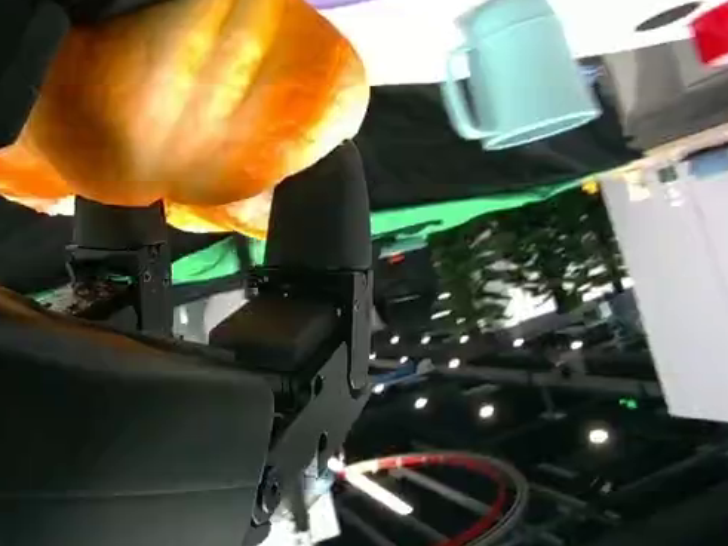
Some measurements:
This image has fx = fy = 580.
[request] Determine whether the blue cup near (533,95) is narrower than 4 cm. Return a boolean.
[reply] false
[request] Report the depth value at the blue cup near (533,95). Give it in cm.
[reply] 38.9
